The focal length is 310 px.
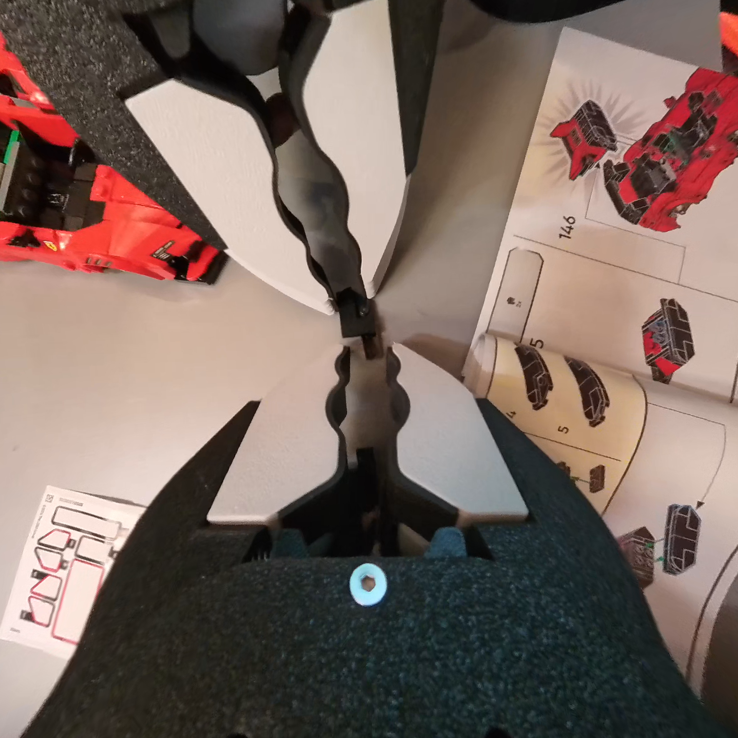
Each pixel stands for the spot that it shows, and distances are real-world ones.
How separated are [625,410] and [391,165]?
0.126 m

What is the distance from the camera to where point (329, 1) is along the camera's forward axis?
0.239 ft

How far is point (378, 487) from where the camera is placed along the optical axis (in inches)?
5.60

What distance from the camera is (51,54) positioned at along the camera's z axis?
6.4 cm

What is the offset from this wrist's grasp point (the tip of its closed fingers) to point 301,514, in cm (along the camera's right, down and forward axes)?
(-1.4, 4.0, -7.8)

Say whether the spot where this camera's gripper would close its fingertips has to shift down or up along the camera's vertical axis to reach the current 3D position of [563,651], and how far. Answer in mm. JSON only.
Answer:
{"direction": "down", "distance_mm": 47}

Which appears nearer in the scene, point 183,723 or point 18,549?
point 183,723

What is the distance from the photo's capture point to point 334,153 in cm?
9.3

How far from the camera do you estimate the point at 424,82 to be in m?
0.086

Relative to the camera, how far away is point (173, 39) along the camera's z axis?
6.7cm

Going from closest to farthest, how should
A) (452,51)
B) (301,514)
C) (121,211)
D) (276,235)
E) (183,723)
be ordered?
(183,723)
(301,514)
(276,235)
(121,211)
(452,51)

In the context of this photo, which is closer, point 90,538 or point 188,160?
point 188,160

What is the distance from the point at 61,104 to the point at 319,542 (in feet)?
0.530

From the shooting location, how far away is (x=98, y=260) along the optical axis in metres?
0.127

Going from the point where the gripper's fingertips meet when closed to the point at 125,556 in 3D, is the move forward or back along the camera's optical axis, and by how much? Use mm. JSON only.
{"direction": "back", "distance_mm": 87}

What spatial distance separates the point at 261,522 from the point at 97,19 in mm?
106

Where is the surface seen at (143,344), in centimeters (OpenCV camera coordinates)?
(-10.9, -1.2, 14.9)

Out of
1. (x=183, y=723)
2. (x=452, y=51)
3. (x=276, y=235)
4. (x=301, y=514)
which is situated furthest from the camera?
(x=452, y=51)

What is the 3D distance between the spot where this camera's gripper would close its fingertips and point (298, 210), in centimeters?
8.1

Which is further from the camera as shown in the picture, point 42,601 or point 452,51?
point 452,51

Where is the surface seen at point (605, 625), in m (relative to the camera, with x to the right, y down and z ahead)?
(0.037, 0.040, 0.048)

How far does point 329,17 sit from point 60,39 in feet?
0.185

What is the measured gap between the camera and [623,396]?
123 mm

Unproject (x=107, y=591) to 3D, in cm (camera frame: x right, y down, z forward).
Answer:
(-4.5, 3.8, 5.3)

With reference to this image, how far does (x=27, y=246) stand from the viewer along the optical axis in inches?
4.94

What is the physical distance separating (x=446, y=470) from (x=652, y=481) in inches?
4.26

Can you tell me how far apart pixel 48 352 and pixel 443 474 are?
0.191m
